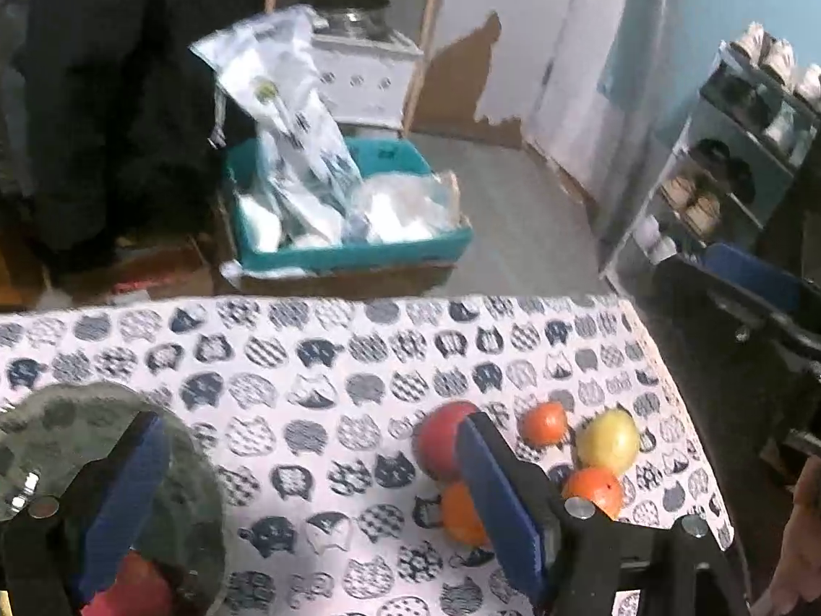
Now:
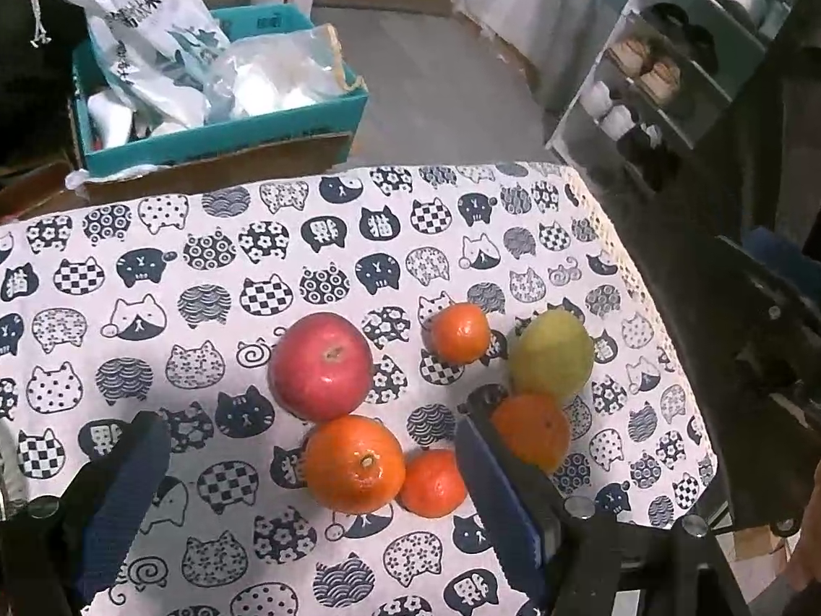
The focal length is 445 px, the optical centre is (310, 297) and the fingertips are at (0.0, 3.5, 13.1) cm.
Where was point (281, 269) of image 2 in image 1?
[420, 368]
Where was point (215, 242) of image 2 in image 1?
[372, 342]
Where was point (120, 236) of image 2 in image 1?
[299, 327]
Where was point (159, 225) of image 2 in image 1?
[330, 322]
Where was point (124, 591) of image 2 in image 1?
[298, 599]
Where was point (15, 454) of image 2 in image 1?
[218, 484]
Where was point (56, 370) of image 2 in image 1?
[251, 423]
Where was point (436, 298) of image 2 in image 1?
[527, 399]
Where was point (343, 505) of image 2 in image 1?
[462, 541]
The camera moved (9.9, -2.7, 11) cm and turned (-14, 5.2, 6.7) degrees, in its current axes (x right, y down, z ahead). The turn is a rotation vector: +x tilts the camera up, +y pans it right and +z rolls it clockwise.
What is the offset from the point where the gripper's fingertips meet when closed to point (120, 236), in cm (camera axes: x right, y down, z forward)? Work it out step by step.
Match in image 1: (299, 327)
Lens distortion: too large to triangulate
Depth by eye ≈ 33.4 cm
Right of the camera ≈ -15.4 cm
Down from the camera ≈ -4.9 cm
Offset = (right, down, depth) - fingertips = (-15.4, -4.9, 33.4) - (0.0, 3.5, 13.1) = (-15.4, -8.4, 20.3) cm
Would the fingertips close on that exact spot? no
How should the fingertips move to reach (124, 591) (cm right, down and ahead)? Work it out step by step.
Match in image 1: (298, 599)
Lens distortion: too large to triangulate
Depth by eye ≈ 20.9 cm
Right of the camera ≈ -11.3 cm
Down from the camera ≈ 17.8 cm
Offset = (right, down, depth) - fingertips = (-11.3, 17.8, 20.9) - (0.0, 3.5, 13.1) = (-11.3, 14.3, 7.8) cm
Would the fingertips close on that exact spot? no
